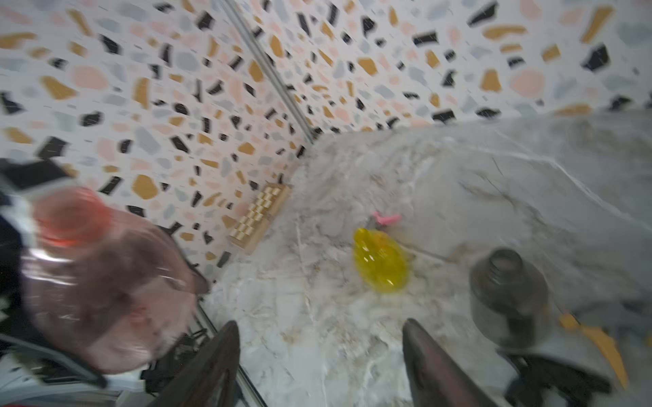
Q: Along the viewing direction, how far away is the pink-trigger nozzle seen at (386,219) in m? A rough figure will do.
A: 0.50 metres
Q: Is the pink-trigger nozzle seen at (386,219) positioned to the left or right of the gripper in this frame?
A: right
